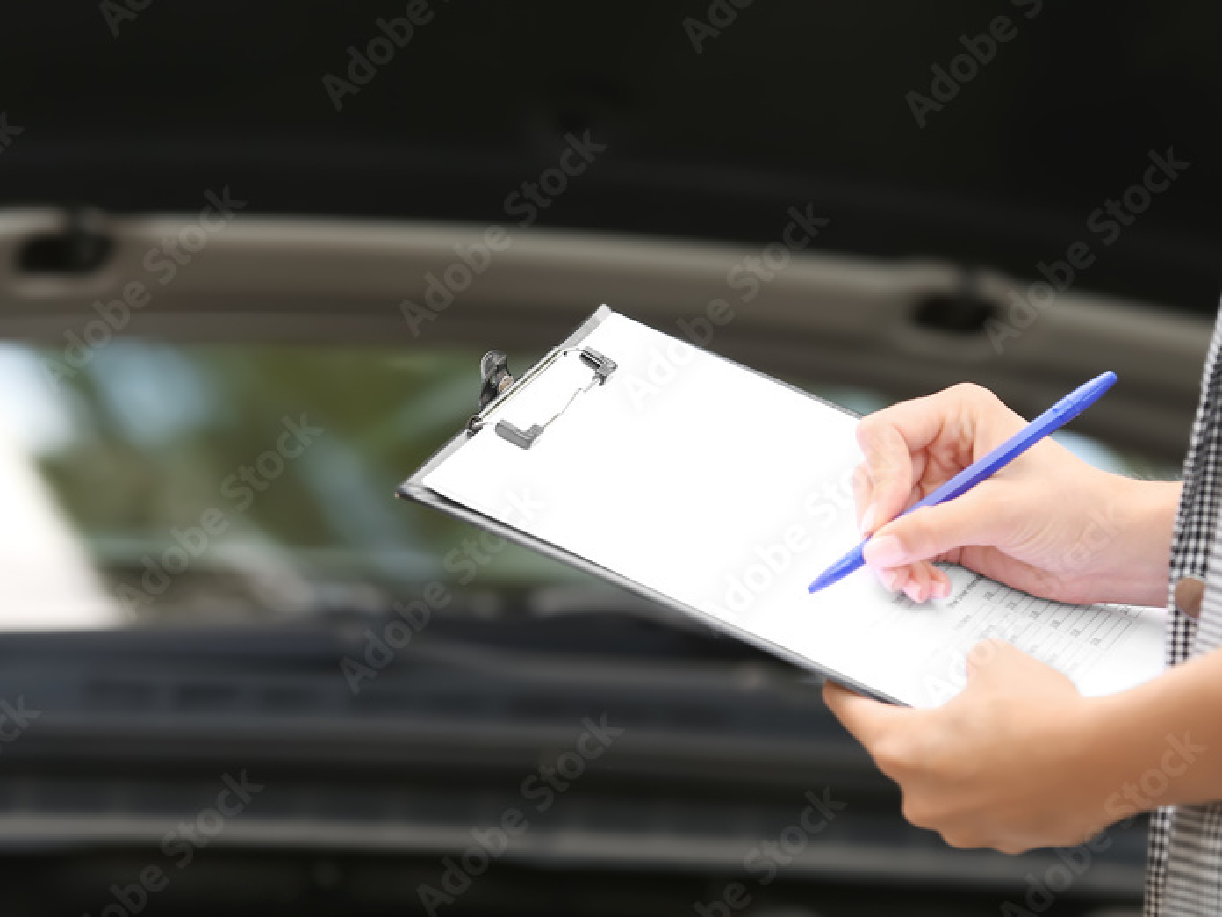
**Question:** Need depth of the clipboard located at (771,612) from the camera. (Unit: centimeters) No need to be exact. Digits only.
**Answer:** 95

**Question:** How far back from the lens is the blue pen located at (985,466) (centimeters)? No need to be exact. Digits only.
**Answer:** 96

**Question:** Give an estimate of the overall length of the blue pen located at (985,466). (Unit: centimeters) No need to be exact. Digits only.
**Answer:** 14

